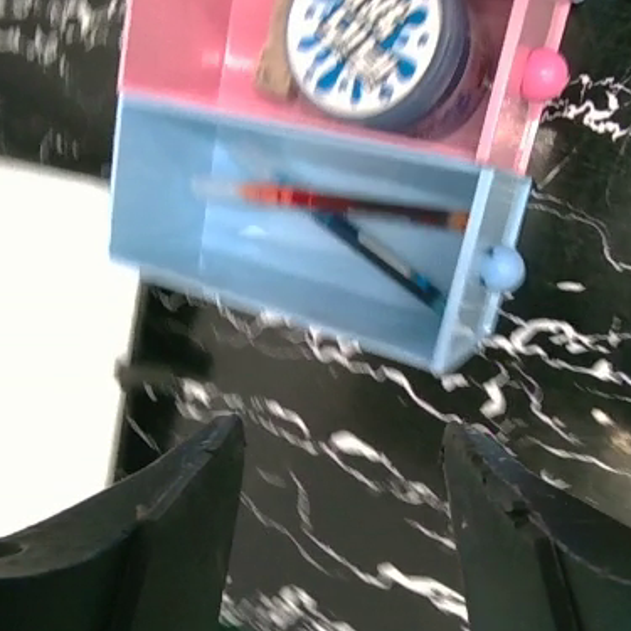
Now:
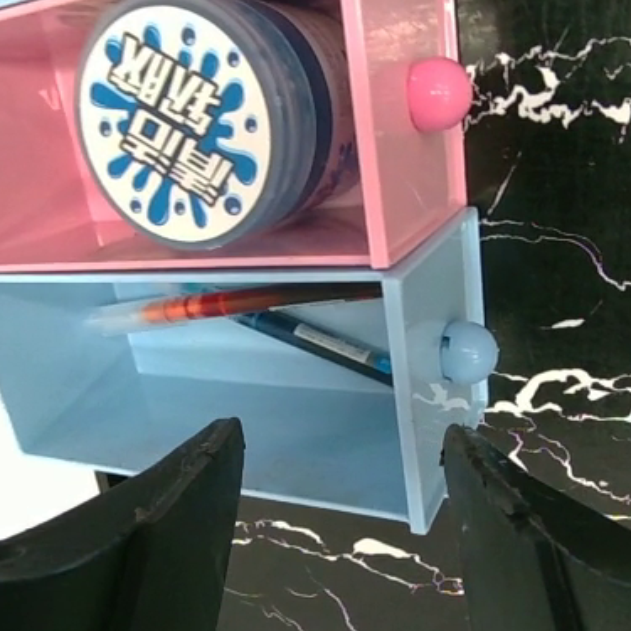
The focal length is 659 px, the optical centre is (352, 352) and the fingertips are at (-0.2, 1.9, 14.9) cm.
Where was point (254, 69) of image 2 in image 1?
[441, 4]
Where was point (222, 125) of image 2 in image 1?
[401, 36]
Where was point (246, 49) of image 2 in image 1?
out of view
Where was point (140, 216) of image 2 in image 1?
[309, 84]
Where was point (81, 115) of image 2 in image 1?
out of view
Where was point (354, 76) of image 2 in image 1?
[509, 33]
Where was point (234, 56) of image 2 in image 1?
out of view
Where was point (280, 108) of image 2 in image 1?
[447, 37]
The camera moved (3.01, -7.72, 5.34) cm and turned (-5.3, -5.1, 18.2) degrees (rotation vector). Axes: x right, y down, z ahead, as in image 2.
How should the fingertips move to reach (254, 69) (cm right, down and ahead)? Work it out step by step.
Same point in image 1: (441, 4)
Lens distortion: small
Without the rotation = (441, 4) rotated by (5.3, 5.1, -18.2) degrees = (376, -102)
Disparity in y = -102 - 69 = -171 px
Pixels from centre = -102 - 352 = -454 px
Depth = (focal length × move down - pixels from centre × move ahead) / disparity = (659 × (-7.72) - (-454) × 5.34) / (-171) = (-5087.48 - (-2424.36)) / (-171) = -2663.12 / (-171) = 15.6 cm
Right of the camera = (x - centre x) × depth / focal length = (254 - 352) × 15.6 / 659 = -2.3 cm
Down from the camera = (y - centre y) × depth / focal length = (69 - 352) × 15.6 / 659 = -6.7 cm
From the fingertips = (right, down, depth) - fingertips = (-2.3, -6.7, 15.6) - (-0.2, 1.9, 14.9) = (-2.1, -8.6, 0.7) cm
Would closing now pinch that exact spot? no
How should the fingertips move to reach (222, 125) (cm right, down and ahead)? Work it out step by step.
Same point in image 1: (401, 36)
Lens distortion: small
Without the rotation = (401, 36) rotated by (5.3, 5.1, -18.2) degrees = (346, -52)
Disparity in y = -52 - 125 = -177 px
Pixels from centre = -52 - 352 = -404 px
Depth = (focal length × move down - pixels from centre × move ahead) / disparity = (659 × (-7.72) - (-404) × 5.34) / (-177) = (-5087.48 - (-2157.36)) / (-177) = -2930.12 / (-177) = 16.6 cm
Right of the camera = (x - centre x) × depth / focal length = (222 - 352) × 16.6 / 659 = -3.3 cm
Down from the camera = (y - centre y) × depth / focal length = (125 - 352) × 16.6 / 659 = -5.7 cm
From the fingertips = (right, down, depth) - fingertips = (-3.3, -5.7, 16.6) - (-0.2, 1.9, 14.9) = (-3.1, -7.6, 1.7) cm
Would closing now pinch that exact spot? no
